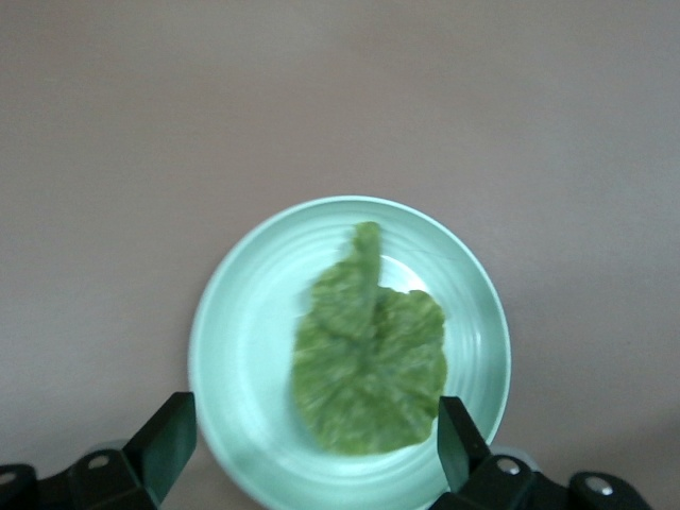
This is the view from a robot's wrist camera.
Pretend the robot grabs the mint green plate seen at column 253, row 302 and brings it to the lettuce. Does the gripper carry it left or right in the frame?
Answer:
right
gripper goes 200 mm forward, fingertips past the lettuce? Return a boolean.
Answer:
true
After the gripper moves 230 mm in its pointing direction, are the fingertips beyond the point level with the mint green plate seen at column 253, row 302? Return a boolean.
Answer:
true
